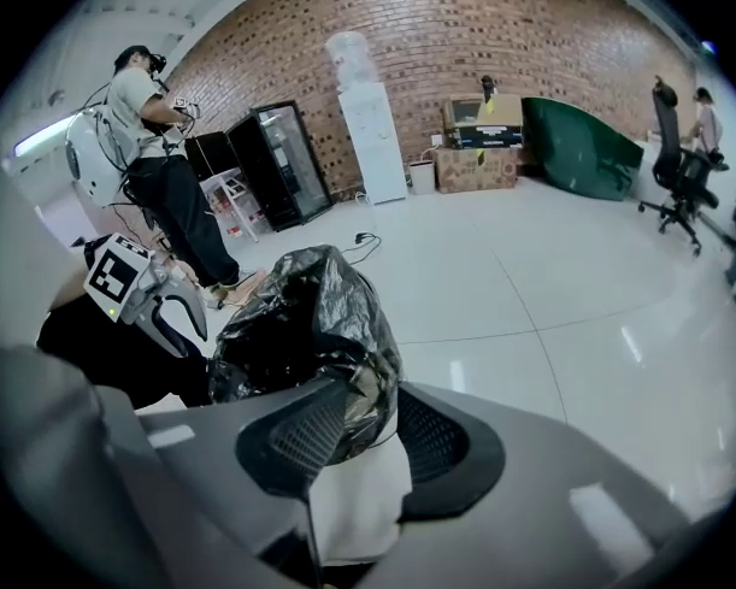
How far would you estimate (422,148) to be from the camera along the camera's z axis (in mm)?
1309

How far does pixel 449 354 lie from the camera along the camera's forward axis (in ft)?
1.395

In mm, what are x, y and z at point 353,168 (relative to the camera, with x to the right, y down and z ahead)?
(-143, -1200, 1519)

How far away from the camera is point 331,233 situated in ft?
3.912

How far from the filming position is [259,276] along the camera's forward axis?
0.985 metres

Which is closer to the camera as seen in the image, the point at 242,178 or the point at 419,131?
the point at 419,131

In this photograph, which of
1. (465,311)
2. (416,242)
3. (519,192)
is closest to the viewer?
(465,311)

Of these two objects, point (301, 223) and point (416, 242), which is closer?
point (416, 242)

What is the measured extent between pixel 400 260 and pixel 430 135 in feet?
4.487

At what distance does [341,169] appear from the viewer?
1.538 m

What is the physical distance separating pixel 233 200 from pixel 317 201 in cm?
80.7

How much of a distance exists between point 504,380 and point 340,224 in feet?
4.202

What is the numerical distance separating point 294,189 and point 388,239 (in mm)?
1100

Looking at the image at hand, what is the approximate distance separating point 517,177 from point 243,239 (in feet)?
9.083

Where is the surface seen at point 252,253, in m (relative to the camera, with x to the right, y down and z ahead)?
(-1.029, -0.363, 1.447)

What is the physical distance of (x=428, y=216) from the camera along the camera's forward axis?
998 millimetres

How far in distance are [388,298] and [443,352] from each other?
0.869 ft

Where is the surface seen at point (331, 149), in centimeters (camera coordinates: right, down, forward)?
(-34.3, -134.1, 141.2)

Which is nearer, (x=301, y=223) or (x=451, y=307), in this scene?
(x=451, y=307)

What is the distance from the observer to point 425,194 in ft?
4.233

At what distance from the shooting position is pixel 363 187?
63.81 inches

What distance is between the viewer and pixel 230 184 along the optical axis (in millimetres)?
1369

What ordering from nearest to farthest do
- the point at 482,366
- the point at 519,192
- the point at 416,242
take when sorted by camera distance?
the point at 482,366
the point at 416,242
the point at 519,192
